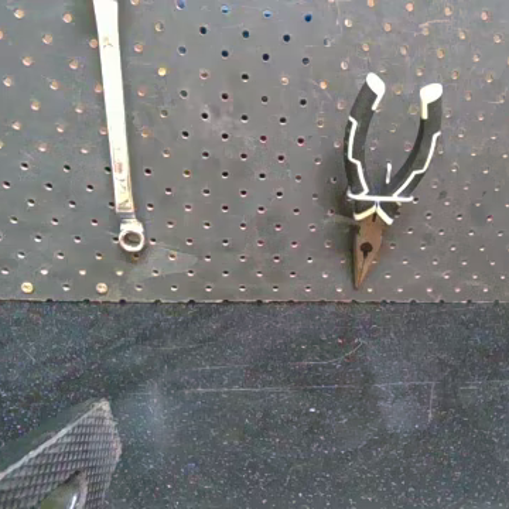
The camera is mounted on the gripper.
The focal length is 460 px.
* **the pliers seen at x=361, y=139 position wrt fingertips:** Right by 1 centimetre, then up by 1 centimetre, then forward by 22 centimetres
